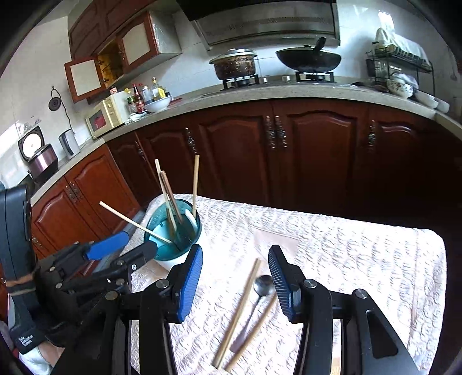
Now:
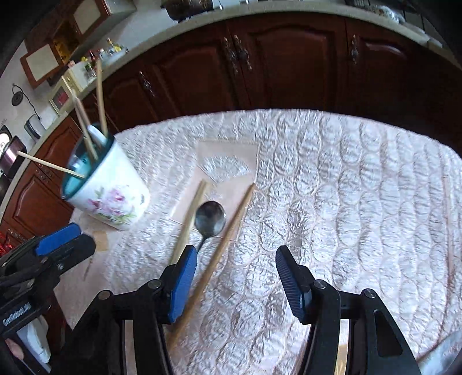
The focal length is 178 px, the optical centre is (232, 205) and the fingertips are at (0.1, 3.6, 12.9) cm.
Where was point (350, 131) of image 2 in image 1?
[356, 235]
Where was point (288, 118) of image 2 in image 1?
[319, 223]
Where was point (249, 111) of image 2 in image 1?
[294, 212]
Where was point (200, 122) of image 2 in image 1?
[258, 215]
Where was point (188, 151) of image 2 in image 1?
[247, 234]
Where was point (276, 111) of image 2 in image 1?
[311, 216]
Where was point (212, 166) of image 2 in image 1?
[265, 249]
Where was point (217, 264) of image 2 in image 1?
[269, 312]
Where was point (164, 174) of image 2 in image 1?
[226, 247]
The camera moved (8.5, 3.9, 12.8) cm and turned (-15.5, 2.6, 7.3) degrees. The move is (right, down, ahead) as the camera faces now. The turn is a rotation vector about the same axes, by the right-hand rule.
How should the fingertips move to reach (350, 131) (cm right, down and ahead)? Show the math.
Match in image 1: (356, 235)
Lens distortion: too large to triangulate
Depth ~ 17.1 cm
Right of the camera ~ 14.6 cm
Down from the camera ~ -9.1 cm
From the fingertips = (right, down, depth) - fingertips = (14.6, -9.1, 17.1) - (0.1, 3.6, 12.9) = (14.5, -12.7, 4.2) cm
Between the fingers? no
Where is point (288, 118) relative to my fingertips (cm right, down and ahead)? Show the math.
Match in image 1: (319, 223)
Lens distortion: too large to triangulate
Depth ~ 20.3 cm
Right of the camera ~ 7.2 cm
Down from the camera ~ -11.3 cm
From the fingertips = (right, down, depth) - fingertips = (7.2, -11.3, 20.3) - (0.1, 3.6, 12.9) = (7.1, -14.9, 7.4) cm
Between the fingers? no
